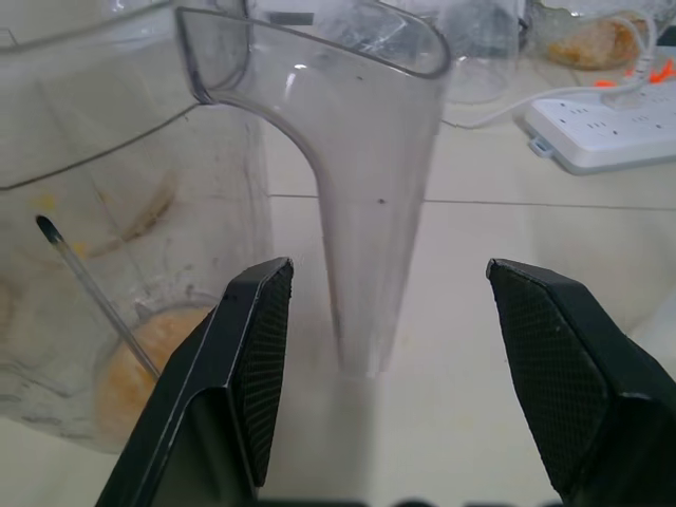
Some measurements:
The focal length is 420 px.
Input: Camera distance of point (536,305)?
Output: 0.08 m or so.
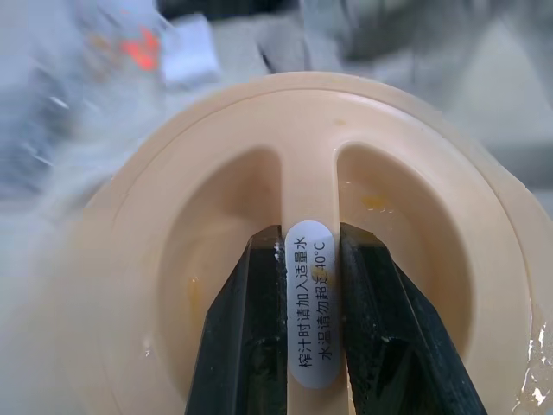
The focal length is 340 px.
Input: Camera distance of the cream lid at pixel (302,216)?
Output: 0.09 m or so.
